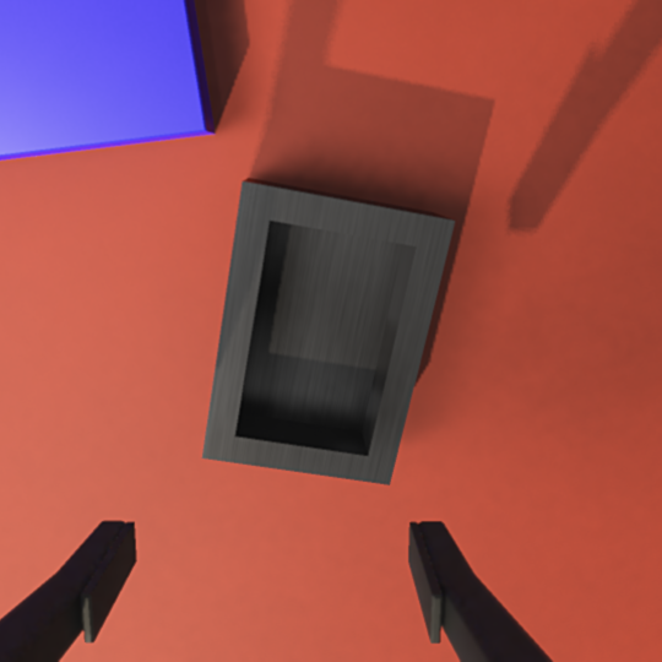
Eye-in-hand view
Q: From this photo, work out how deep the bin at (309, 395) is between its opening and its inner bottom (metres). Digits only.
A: 0.016
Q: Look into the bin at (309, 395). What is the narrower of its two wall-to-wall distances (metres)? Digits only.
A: 0.039
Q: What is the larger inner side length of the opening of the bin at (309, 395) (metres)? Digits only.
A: 0.062
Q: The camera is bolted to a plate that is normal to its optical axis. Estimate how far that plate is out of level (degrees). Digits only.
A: 17
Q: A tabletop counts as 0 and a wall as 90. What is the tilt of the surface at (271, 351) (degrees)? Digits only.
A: 0
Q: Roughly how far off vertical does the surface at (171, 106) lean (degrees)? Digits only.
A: 90
